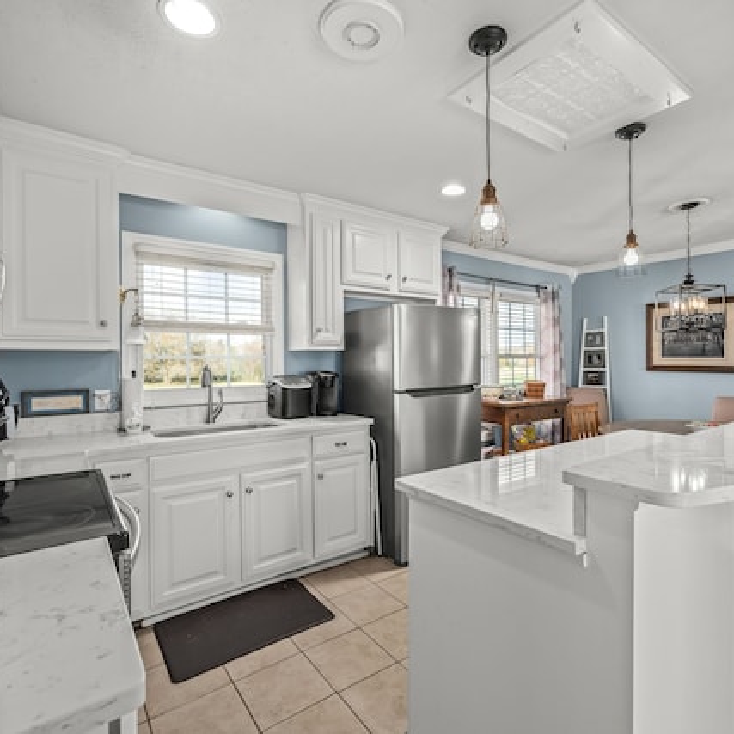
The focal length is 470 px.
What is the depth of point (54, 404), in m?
2.447
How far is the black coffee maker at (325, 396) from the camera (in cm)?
324.0
